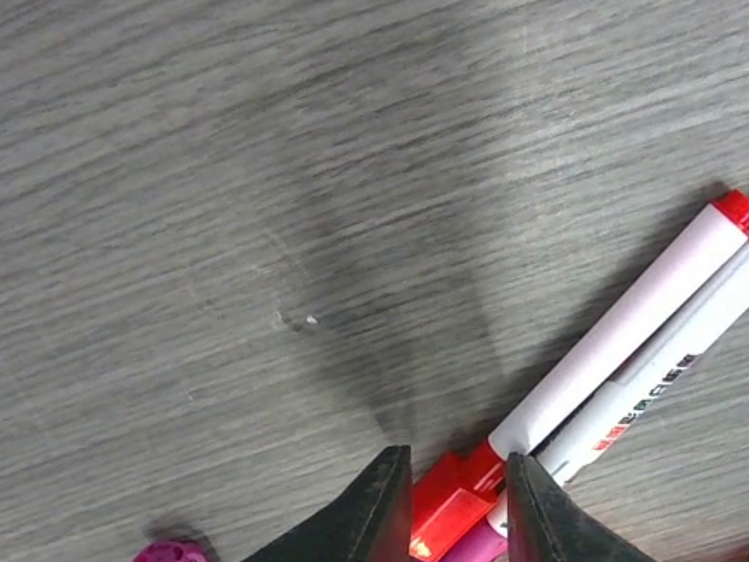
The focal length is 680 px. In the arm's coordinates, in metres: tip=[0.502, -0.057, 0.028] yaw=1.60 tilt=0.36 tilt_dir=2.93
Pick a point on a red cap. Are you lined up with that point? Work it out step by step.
Red cap: pixel (453, 500)
Where the gripper would land: (453, 442)
Offset right in the image: about -0.001 m
Offset up in the image: about -0.010 m
Image right, in the arm's axes = (cos(yaw), sin(yaw)) = (cos(1.60), sin(1.60)) = (-0.029, 1.000)
Image up, in the arm's axes = (-sin(yaw), cos(yaw)) = (-1.000, -0.029)
Move = offset right * image right + offset up * image up = -0.001 * (-0.029, 1.000) + (-0.010) * (-1.000, -0.029) = (0.010, -0.001) m
New position = tip + move = (0.502, -0.057) + (0.010, -0.001) = (0.512, -0.058) m
Distance to move = sqrt(0.010^2 + (-0.001)^2) = 0.010 m
Lined up (within 0.02 m)? 0.010 < 0.02, so yes
